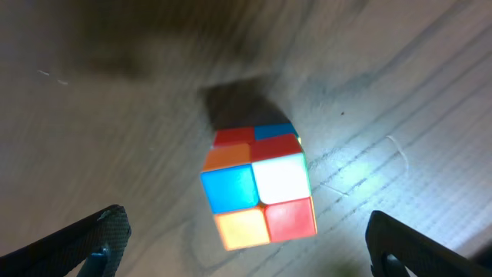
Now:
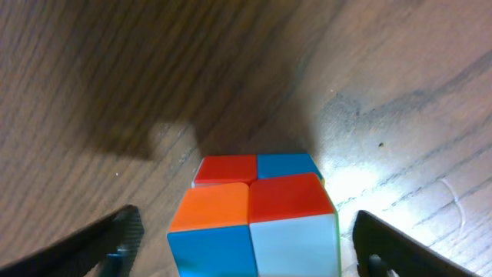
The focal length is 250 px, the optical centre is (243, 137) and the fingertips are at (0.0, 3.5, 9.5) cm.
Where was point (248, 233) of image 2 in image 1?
[251, 169]
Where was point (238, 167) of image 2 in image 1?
[242, 134]
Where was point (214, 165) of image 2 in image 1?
[225, 134]
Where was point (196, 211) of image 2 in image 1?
[217, 162]
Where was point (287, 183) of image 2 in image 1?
[275, 141]
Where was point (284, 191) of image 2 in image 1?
[273, 146]
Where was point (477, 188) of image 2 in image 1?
[413, 140]
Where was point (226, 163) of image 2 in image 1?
[233, 133]
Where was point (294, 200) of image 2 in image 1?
[279, 148]
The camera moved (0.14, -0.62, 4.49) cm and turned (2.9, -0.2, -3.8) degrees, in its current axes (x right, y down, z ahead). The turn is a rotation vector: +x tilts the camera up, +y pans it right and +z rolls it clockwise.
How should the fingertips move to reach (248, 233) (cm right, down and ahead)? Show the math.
In image 1: (251, 169)
Lens distortion: small
With the camera's turn undone = (251, 169) rotated by (-2.9, 0.2, 3.8) degrees = (249, 182)
Parallax in y = 182 - 233 = -51 px
Pixels from centre = 182 - 137 = 45 px
Depth = (focal length · move down - pixels from centre · move ahead) / parallax = (250 · (-0.62) - 45 · 4.49) / (-51) = (-155 - 202.05) / (-51) = -357.05 / (-51) = 7.0 cm
Right of the camera = (x - centre x) · depth / focal length = (248 - 243) · 7.0 / 250 = 0.1 cm
Down from the camera = (y - centre y) · depth / focal length = (233 - 137) · 7.0 / 250 = 2.7 cm
Offset = (right, down, depth) - fingertips = (0.1, 2.7, 7.0) - (0.0, 3.5, 9.5) = (0.1, -0.8, -2.5) cm
Between the fingers? maybe
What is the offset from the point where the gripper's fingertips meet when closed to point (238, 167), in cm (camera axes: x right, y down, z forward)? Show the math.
In image 1: (242, 134)
Lens distortion: small
With the camera's turn undone = (242, 134) rotated by (-2.9, 0.2, 3.8) degrees = (243, 147)
Parallax in y = 147 - 167 = -20 px
Pixels from centre = 147 - 137 = 10 px
Depth = (focal length · move down - pixels from centre · move ahead) / parallax = (250 · (-0.62) - 10 · 4.49) / (-20) = (-155 - 44.9) / (-20) = -199.9 / (-20) = 10.0 cm
Right of the camera = (x - centre x) · depth / focal length = (238 - 243) · 10.0 / 250 = -0.2 cm
Down from the camera = (y - centre y) · depth / focal length = (167 - 137) · 10.0 / 250 = 1.2 cm
Offset = (right, down, depth) - fingertips = (-0.2, 1.2, 10.0) - (0.0, 3.5, 9.5) = (-0.2, -2.3, 0.5) cm
Between the fingers? no
